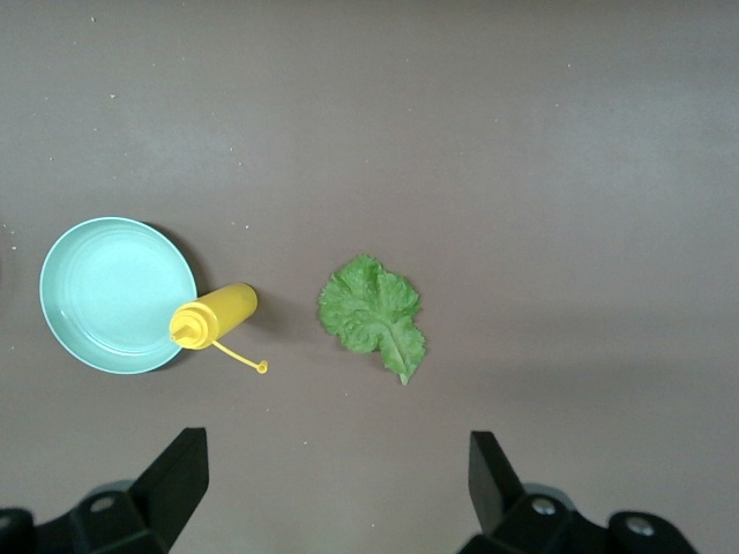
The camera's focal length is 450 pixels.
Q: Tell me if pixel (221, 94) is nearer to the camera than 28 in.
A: Yes.
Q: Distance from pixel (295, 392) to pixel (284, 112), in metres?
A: That's roughly 0.353 m.
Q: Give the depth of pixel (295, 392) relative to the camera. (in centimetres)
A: I'd say 58.5 cm.
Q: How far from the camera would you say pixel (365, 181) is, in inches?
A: It's 21.3 in away.
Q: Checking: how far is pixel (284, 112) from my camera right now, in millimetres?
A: Pixel (284, 112) sits about 533 mm away.
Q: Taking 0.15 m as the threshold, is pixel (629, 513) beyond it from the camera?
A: No.
